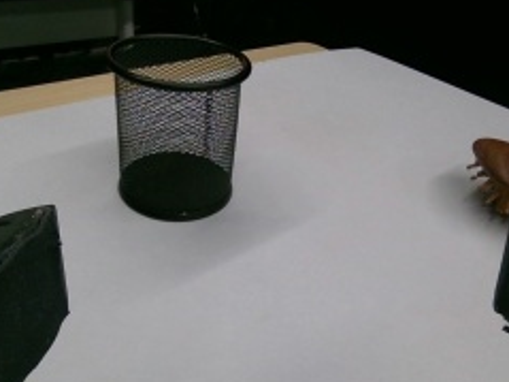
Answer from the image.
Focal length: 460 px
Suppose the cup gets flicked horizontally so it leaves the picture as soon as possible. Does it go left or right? left
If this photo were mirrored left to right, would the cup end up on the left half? no
